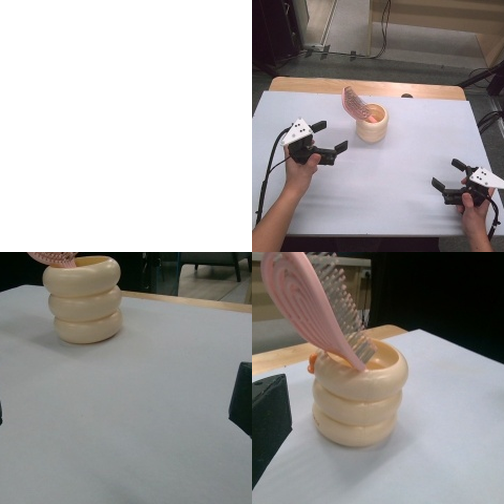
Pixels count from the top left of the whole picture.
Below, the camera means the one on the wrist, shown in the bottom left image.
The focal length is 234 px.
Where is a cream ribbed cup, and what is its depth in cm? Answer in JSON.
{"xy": [84, 298], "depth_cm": 29.0}
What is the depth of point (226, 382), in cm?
22.5
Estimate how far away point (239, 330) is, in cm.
31.1
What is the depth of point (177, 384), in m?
0.23
